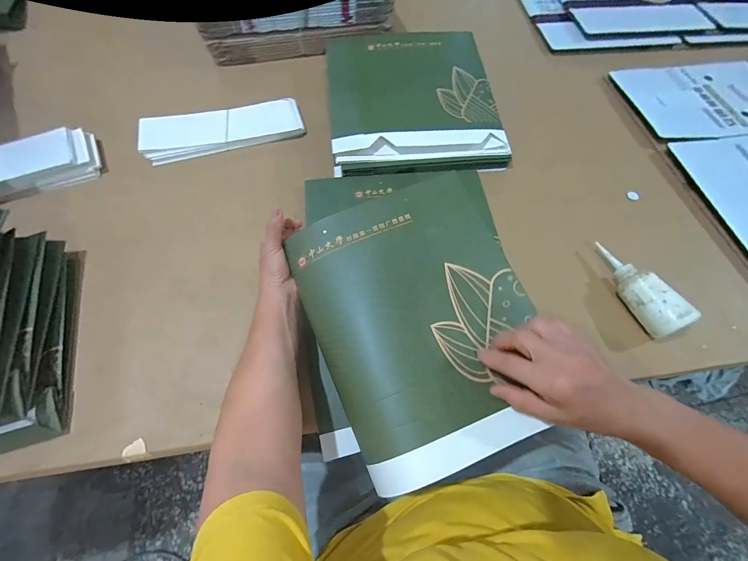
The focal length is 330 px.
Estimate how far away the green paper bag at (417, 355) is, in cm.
39.1
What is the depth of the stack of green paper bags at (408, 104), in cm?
67.4
